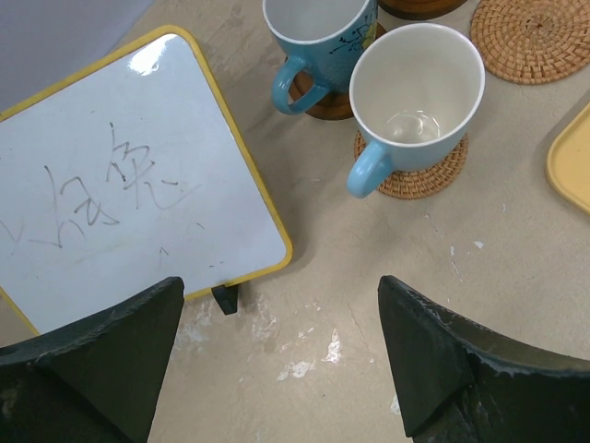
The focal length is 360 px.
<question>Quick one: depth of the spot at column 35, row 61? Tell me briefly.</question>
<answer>438 millimetres or so.</answer>
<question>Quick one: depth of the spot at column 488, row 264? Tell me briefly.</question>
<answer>299 millimetres or so.</answer>
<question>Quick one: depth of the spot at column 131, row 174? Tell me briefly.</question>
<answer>300 millimetres or so.</answer>
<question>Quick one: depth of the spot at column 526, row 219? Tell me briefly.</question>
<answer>295 millimetres or so.</answer>
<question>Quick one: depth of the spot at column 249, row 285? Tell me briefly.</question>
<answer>358 millimetres or so.</answer>
